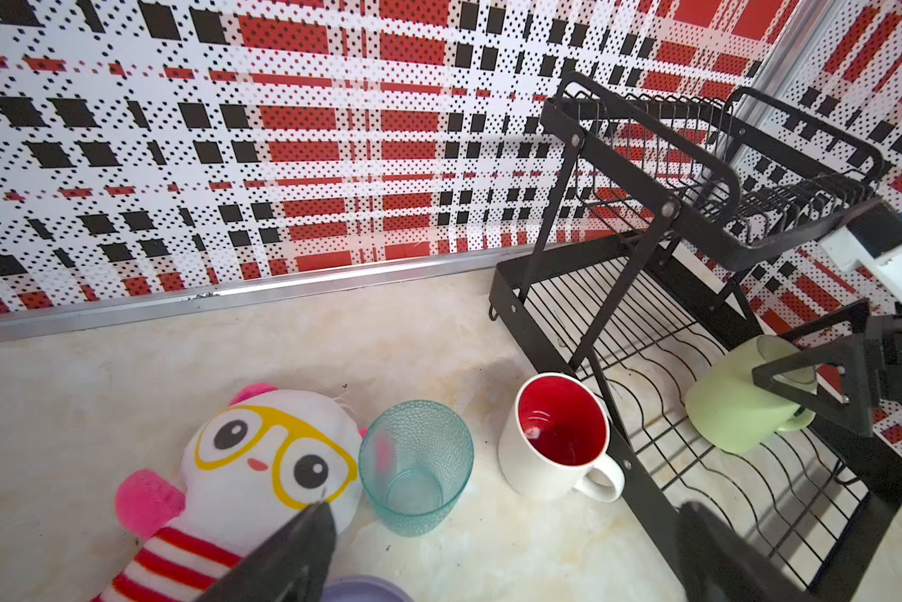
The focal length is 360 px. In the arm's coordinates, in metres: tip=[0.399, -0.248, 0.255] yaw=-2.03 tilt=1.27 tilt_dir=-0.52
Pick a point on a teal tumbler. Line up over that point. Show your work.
Teal tumbler: at (417, 467)
Spot straight below the gripper: below the picture
Offset right in the picture ≈ -0.032 m
Offset up in the picture ≈ 0.114 m
Picture right, in the arm's axes = (cos(yaw), sin(yaw)) = (cos(-2.03), sin(-2.03)) = (-0.443, -0.896)
Picture up, in the arm's axes = (-sin(yaw), cos(yaw)) = (0.896, -0.443)
Move = offset right × picture right + offset up × picture up = -0.032 × (-0.443, -0.896) + 0.114 × (0.896, -0.443) = (0.116, -0.022) m
Target = tip + move = (0.399, -0.248) + (0.116, -0.022) = (0.515, -0.270) m
Length of the move = √(0.116² + (-0.022)²) = 0.118 m
Lined up before moving (within 0.02 m)? 0.118 ≥ 0.02, so no
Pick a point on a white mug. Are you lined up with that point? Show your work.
White mug: at (556, 435)
Spot straight below the gripper: below the picture
Offset right in the picture ≈ 0.103 m
Offset up in the picture ≈ 0.153 m
Picture right, in the arm's axes = (cos(yaw), sin(yaw)) = (cos(-2.03), sin(-2.03)) = (-0.443, -0.896)
Picture up, in the arm's axes = (-sin(yaw), cos(yaw)) = (0.896, -0.443)
Move = offset right × picture right + offset up × picture up = 0.103 × (-0.443, -0.896) + 0.153 × (0.896, -0.443) = (0.091, -0.160) m
Target = tip + move = (0.399, -0.248) + (0.091, -0.160) = (0.490, -0.408) m
Length of the move = √(0.091² + (-0.160)²) = 0.184 m
Lined up (within 0.02 m)? 0.184 ≥ 0.02, so no
